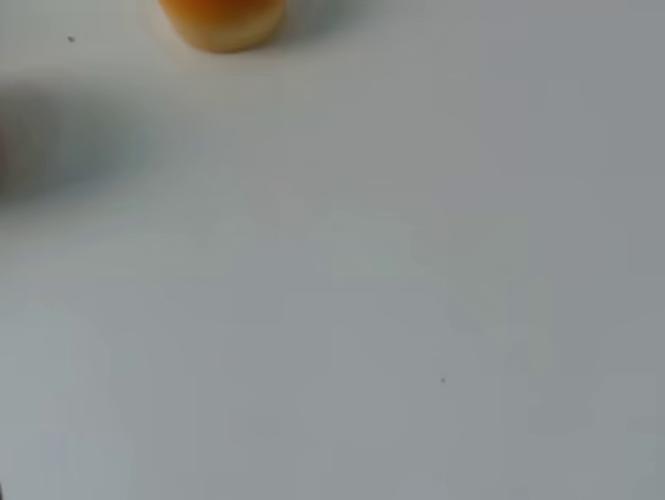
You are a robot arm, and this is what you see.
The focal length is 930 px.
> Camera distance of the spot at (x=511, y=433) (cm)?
38.7cm or so.
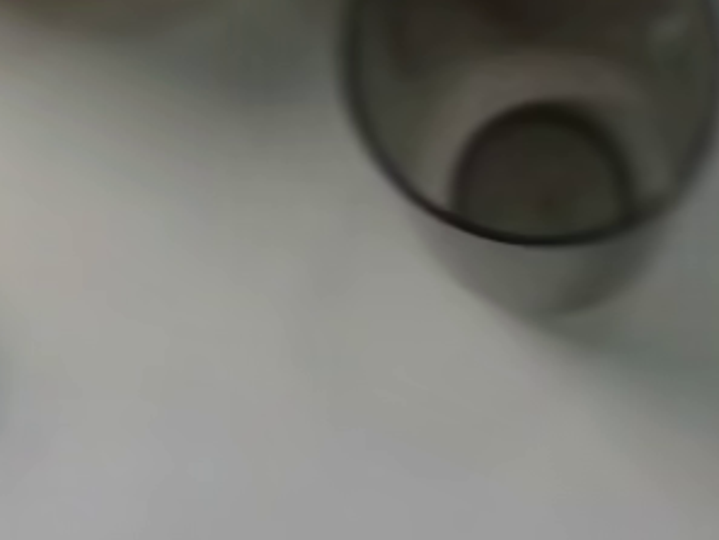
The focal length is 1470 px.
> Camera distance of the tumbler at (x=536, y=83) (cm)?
35.1cm or so.
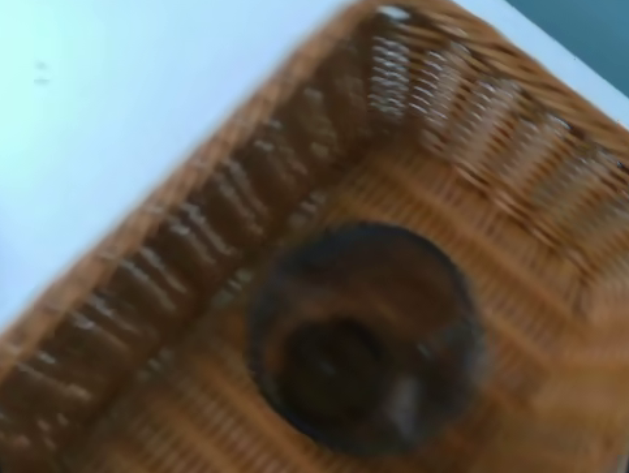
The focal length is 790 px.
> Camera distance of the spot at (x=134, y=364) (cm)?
32.4cm or so.
